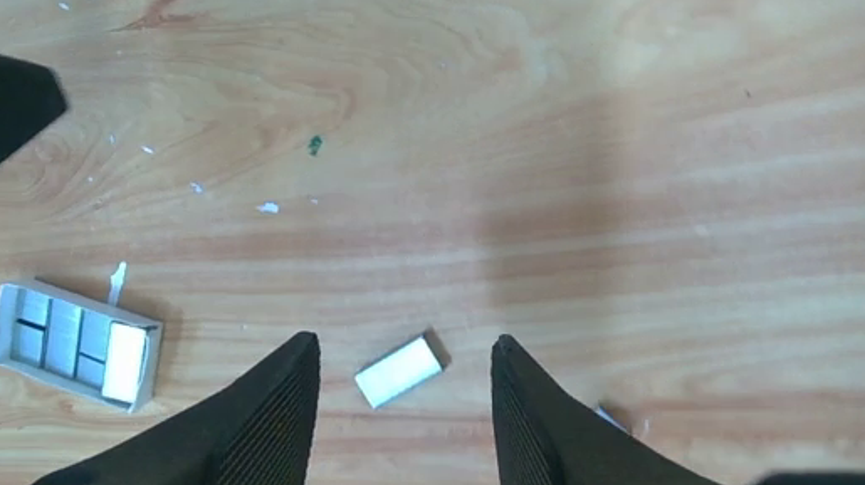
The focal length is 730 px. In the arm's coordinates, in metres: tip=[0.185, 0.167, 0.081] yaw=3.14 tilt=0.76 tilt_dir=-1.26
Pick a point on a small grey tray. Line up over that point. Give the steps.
Small grey tray: pixel (0, 331)
Going straight down, the gripper lands at: (478, 287)
Gap right in the picture ≈ -0.164 m
Gap up in the picture ≈ -0.020 m
Picture right, in the arm's axes = (cos(yaw), sin(yaw)) = (cos(3.14), sin(3.14)) = (-1.000, 0.002)
Picture up, in the arm's axes = (-sin(yaw), cos(yaw)) = (-0.002, -1.000)
Move = gap right × picture right + gap up × picture up = -0.164 × (-1.000, 0.002) + (-0.020) × (-0.002, -1.000) = (0.164, 0.020) m
Goal = tip + move = (0.185, 0.167) + (0.164, 0.020) = (0.349, 0.187) m
Length of the move = √(0.164² + 0.020²) = 0.165 m
Lined up to begin with (within 0.02 m)? 0.165 ≥ 0.02, so no
